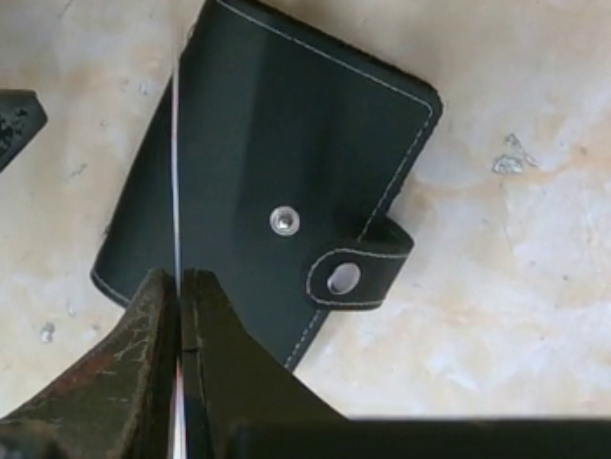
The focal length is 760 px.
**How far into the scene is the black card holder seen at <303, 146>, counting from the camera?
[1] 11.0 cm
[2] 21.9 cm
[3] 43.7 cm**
[2] 21.9 cm

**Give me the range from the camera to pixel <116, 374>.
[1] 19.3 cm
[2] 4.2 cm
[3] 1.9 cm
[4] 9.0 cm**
[4] 9.0 cm

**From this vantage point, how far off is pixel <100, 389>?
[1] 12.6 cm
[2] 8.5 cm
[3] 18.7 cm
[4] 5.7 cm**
[2] 8.5 cm

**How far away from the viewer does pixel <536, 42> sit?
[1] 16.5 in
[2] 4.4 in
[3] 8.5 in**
[3] 8.5 in

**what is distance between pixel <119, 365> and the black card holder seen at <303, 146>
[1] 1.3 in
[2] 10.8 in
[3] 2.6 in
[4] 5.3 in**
[4] 5.3 in

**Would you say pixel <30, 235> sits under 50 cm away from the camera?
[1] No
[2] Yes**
[2] Yes

